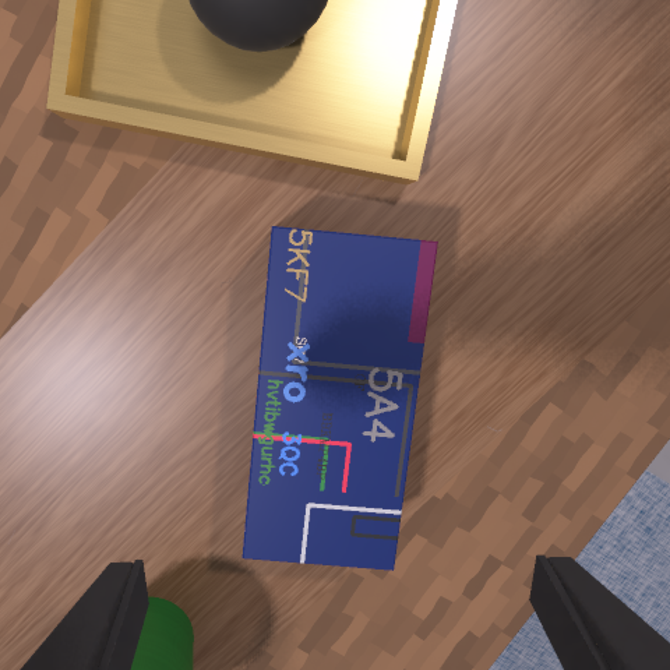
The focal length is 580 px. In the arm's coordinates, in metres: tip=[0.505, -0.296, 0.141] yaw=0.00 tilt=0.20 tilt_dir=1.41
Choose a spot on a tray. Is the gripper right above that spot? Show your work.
Tray: pixel (286, 92)
Going straight down, the gripper lands at: (307, 430)
Offset right in the image ≈ -0.004 m
Offset up in the image ≈ 0.157 m
Image right, in the arm's axes = (cos(yaw), sin(yaw)) = (cos(0.00), sin(0.00)) = (1.000, 0.000)
Image up, in the arm's axes = (-sin(yaw), cos(yaw)) = (0.000, 1.000)
Move = offset right · image right + offset up · image up = -0.004 · (1.000, 0.000) + 0.157 · (0.000, 1.000) = (-0.004, 0.157) m
Goal = tip + move = (0.505, -0.296) + (-0.004, 0.157) = (0.501, -0.139) m
Length of the move = √((-0.004)² + 0.157²) = 0.157 m
Lined up (within 0.02 m)? 0.157 ≥ 0.02, so no
